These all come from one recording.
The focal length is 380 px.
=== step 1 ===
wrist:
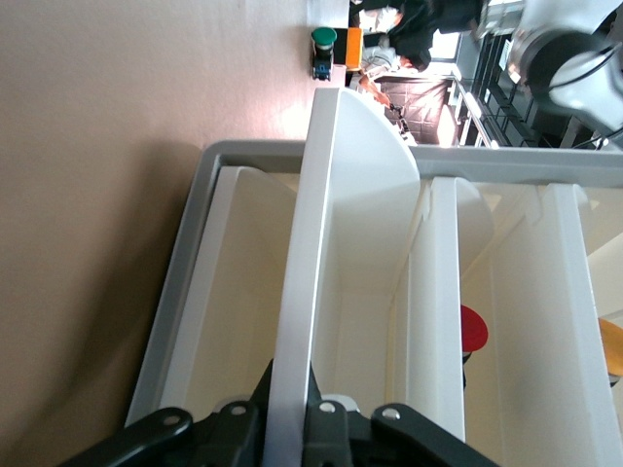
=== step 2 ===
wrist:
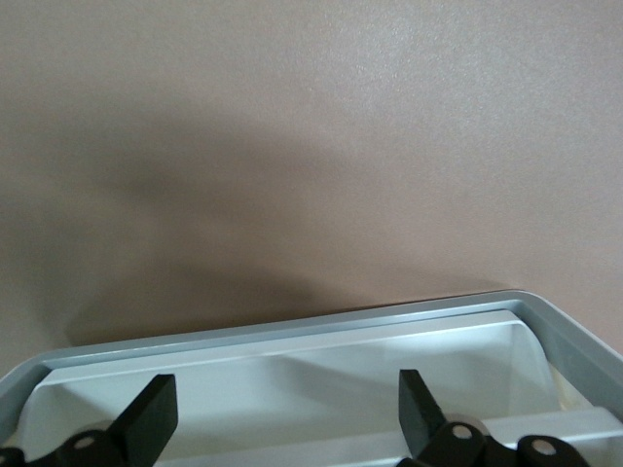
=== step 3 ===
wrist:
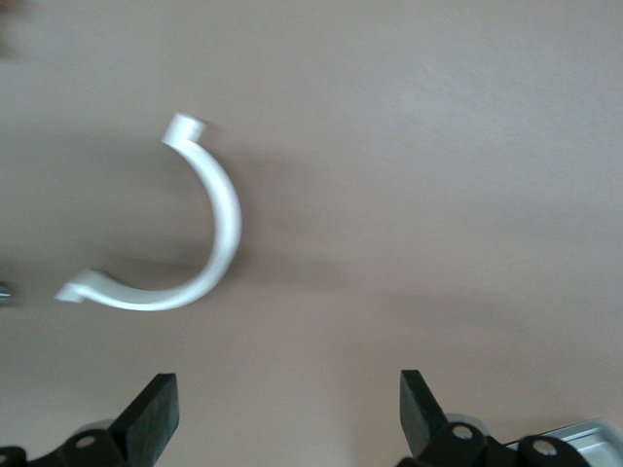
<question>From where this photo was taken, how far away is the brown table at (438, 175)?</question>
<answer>32.3 cm.</answer>
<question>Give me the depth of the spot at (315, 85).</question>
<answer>30.0 cm.</answer>
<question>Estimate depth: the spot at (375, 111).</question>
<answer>30.7 cm.</answer>
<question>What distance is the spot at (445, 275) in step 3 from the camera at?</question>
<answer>35.0 cm.</answer>
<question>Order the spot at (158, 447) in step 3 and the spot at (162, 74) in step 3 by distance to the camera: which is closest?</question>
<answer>The spot at (158, 447) in step 3.</answer>
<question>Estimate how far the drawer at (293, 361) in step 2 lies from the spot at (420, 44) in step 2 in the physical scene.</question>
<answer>15.9 cm.</answer>
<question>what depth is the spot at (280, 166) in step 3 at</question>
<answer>31.9 cm.</answer>
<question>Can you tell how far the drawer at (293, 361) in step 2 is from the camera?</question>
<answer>18.7 cm.</answer>
